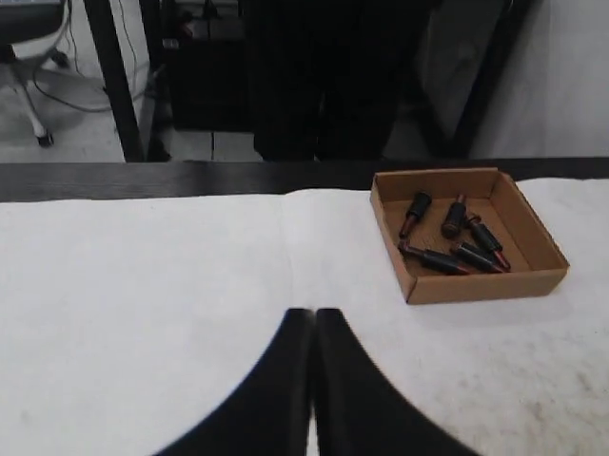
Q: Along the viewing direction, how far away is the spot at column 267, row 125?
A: 1011 millimeters.
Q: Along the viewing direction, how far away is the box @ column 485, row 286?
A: 442 millimeters.
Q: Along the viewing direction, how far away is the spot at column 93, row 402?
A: 367 millimeters.
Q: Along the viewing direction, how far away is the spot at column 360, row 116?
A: 1009 millimeters.
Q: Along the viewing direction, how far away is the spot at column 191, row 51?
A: 1580 millimeters.
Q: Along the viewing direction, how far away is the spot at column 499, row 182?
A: 558 millimeters.
